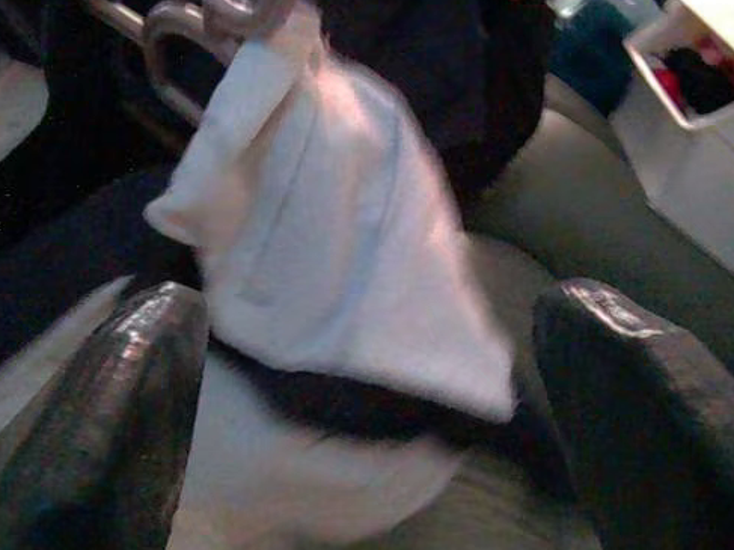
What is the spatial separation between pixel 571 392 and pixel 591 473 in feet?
0.038

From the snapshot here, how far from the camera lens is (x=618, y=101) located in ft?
3.526

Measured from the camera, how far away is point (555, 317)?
96 mm

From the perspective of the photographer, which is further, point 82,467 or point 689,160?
point 689,160

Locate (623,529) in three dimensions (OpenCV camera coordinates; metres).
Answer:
(0.032, 0.032, 0.078)

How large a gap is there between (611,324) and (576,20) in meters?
1.109

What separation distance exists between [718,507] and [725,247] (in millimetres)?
993

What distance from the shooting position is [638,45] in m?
1.027

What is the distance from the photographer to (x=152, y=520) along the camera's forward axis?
0.243 ft

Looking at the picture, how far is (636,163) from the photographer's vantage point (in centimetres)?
96.0

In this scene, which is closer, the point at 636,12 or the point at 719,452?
the point at 719,452

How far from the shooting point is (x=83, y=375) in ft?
0.219

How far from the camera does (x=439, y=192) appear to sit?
0.206 metres

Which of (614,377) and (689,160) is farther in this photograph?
(689,160)

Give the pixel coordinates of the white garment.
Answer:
(314, 226)

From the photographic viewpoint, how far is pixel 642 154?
95.8cm

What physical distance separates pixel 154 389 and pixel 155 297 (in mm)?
20

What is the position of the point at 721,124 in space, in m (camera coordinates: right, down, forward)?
(0.458, -0.196, 0.810)
